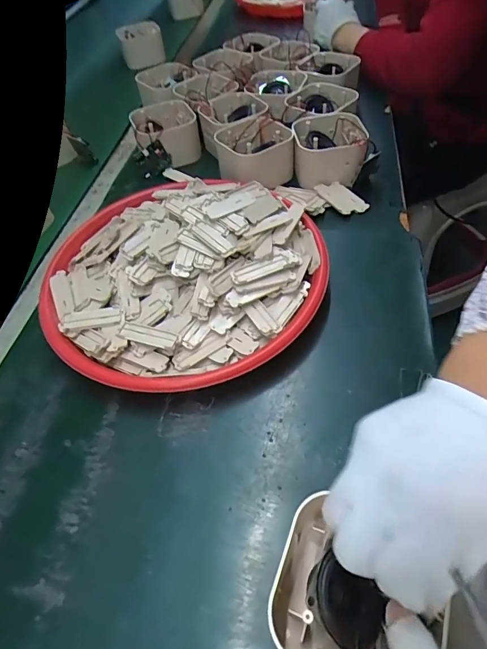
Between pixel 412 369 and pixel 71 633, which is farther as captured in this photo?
pixel 412 369

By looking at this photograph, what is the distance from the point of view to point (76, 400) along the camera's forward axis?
0.382 meters

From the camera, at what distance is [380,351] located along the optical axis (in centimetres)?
38.4

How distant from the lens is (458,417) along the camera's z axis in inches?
8.28

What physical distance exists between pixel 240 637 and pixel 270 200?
39.7 cm

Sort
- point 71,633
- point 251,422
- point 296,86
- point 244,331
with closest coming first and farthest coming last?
point 71,633 < point 251,422 < point 244,331 < point 296,86

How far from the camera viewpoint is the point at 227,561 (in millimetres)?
294

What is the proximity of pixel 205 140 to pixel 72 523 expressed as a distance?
1.719 ft

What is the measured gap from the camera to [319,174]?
1.754ft

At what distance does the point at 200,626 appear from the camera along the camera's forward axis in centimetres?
27.2

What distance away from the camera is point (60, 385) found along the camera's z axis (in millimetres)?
392

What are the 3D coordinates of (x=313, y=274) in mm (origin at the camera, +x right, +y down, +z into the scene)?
(71, -50, 415)

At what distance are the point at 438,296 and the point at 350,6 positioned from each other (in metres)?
0.707

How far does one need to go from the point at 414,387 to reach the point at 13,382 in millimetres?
370

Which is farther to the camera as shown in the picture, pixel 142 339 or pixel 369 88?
pixel 369 88

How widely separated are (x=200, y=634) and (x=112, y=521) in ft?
0.322

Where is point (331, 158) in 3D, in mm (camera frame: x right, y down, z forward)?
(108, -206, 506)

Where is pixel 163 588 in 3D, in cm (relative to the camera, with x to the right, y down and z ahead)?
(-5.4, 17.9, 28.7)

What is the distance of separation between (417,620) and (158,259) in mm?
342

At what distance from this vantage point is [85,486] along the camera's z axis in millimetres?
334

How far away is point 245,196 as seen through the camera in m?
0.454

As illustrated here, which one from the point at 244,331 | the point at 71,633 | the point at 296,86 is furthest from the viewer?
the point at 296,86

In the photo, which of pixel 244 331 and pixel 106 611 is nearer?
pixel 106 611
